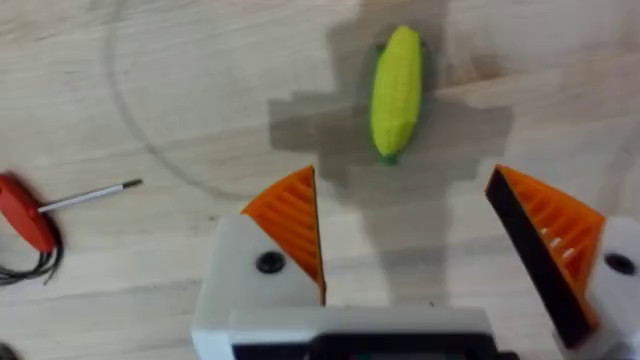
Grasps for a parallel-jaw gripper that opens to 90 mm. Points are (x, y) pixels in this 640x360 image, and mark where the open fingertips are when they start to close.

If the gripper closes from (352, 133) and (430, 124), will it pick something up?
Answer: Yes

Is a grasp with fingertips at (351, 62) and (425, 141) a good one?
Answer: Yes

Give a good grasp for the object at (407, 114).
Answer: [[355, 97], [429, 98]]

